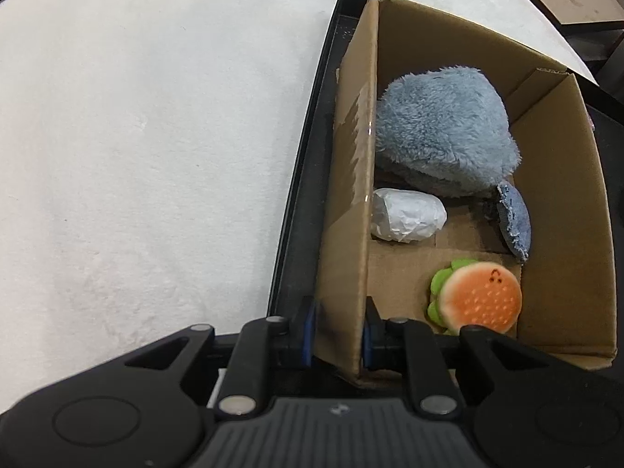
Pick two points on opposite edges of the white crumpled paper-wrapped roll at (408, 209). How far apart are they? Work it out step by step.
Actual size ~ 2.9 cm
Opposite edges: (405, 243), (411, 190)
Apparent size = sqrt((411 - 405)**2 + (243 - 190)**2) = 53 px
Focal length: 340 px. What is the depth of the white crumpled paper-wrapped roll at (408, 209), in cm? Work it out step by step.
Depth = focal length * actual size / apparent size = 340 * 2.9 / 53 = 18.6 cm
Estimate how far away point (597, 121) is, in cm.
30.5
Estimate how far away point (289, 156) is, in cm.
23.0
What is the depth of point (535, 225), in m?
0.207
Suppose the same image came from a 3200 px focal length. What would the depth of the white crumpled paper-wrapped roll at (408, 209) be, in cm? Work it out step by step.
Depth = focal length * actual size / apparent size = 3200 * 2.9 / 53 = 175.1 cm
